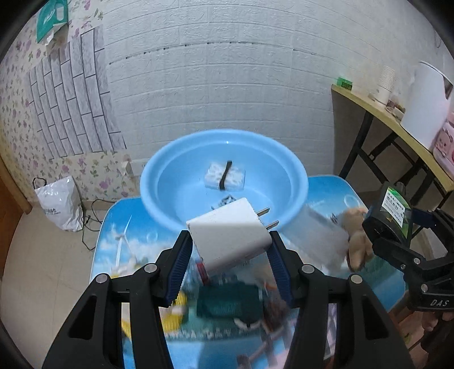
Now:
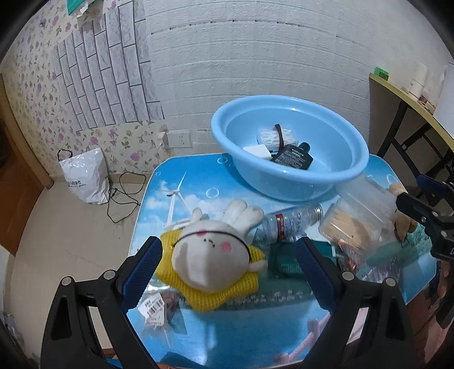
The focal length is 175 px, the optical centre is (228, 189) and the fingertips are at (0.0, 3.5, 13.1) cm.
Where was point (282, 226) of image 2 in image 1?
[205, 274]
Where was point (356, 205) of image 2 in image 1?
[297, 242]
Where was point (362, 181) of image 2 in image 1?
[304, 216]
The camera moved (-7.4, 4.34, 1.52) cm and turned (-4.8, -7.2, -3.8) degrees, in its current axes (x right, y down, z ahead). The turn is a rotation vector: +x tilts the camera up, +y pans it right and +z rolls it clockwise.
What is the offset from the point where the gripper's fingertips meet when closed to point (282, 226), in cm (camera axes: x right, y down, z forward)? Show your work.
Match in image 1: (205, 274)
Lens distortion: too large to triangulate
Depth ≈ 19.7 cm
Right of the camera ≈ 6.4 cm
Down from the camera ≈ 4.4 cm
Offset = (right, down, depth) − fingertips = (6.4, 4.4, 19.7) − (0.0, 3.5, 13.1) = (6.4, 0.9, 6.6) cm
Between the fingers? no
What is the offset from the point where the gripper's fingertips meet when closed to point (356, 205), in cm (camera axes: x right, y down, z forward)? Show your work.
Match in image 1: (297, 242)
Lens distortion: too large to triangulate
Depth ≈ 22.1 cm
Right of the camera ≈ 20.3 cm
Down from the camera ≈ 2.5 cm
Offset = (right, down, depth) − fingertips = (20.3, 2.5, 22.1) − (0.0, 3.5, 13.1) = (20.3, -1.0, 9.0) cm
Between the fingers? no
